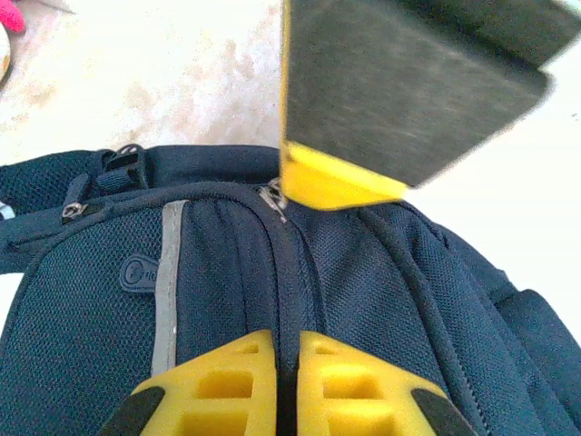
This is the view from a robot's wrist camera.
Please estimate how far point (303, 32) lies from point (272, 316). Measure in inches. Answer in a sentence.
It's about 2.6 inches.
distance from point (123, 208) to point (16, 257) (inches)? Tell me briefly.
Best guess: 3.6 inches.
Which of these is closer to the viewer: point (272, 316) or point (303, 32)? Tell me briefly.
point (303, 32)
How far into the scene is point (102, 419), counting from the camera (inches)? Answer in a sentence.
That's 4.5 inches.
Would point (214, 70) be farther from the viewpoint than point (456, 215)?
yes
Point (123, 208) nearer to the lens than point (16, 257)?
yes
